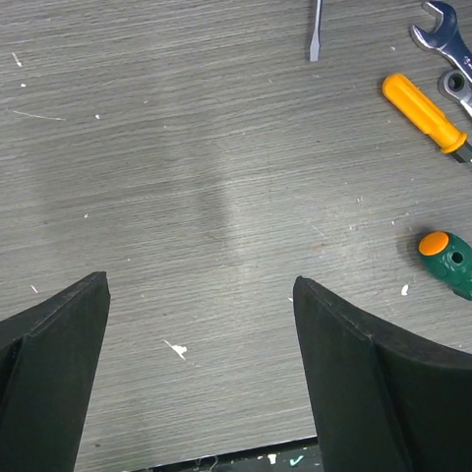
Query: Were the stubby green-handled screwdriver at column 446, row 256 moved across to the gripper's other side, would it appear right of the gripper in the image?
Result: No
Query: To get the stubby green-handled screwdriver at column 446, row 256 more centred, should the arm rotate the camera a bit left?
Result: No
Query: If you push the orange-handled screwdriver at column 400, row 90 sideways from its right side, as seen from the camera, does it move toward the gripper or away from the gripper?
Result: Toward the gripper
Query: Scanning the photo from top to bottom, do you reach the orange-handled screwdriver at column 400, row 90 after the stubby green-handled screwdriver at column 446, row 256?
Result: No
